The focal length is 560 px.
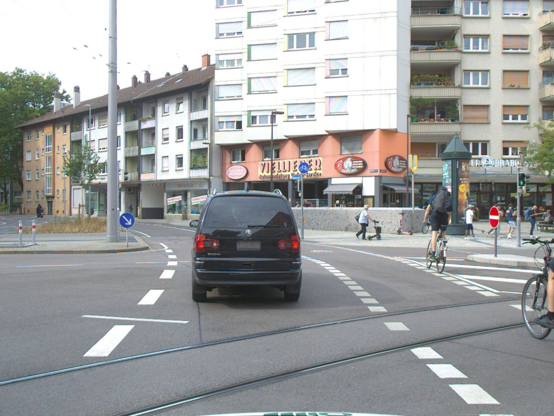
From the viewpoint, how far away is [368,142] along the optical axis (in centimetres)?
4264

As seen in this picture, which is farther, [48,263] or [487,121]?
[487,121]

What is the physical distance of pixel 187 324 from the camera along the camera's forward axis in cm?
727

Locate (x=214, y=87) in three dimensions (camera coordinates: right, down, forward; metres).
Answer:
(-6.10, -11.12, 54.10)

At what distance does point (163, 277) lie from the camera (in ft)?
38.1

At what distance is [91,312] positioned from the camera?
792 cm

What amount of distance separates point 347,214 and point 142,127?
113ft

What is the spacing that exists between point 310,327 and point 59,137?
76.5 metres

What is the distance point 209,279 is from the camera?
7989 mm

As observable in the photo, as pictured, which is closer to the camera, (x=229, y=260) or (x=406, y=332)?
(x=406, y=332)

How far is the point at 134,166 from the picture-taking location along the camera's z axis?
65.5 m

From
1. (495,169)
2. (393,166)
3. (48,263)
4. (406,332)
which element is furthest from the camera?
(495,169)

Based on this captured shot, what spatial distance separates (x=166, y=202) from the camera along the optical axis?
5894 cm

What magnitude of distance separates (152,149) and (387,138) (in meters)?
28.5

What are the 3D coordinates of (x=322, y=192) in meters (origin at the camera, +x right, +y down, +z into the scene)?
(4.14, -1.30, 51.15)

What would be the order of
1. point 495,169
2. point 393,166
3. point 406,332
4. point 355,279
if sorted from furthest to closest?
point 495,169 > point 393,166 > point 355,279 > point 406,332

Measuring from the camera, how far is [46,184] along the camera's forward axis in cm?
7925

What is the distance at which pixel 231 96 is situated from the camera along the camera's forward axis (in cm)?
5205

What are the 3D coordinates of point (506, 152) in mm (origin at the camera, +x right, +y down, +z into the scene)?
(20973, -4878, 51080)

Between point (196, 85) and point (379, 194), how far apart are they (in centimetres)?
2225

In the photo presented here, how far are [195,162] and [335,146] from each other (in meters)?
16.8

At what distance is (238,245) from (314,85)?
39059mm
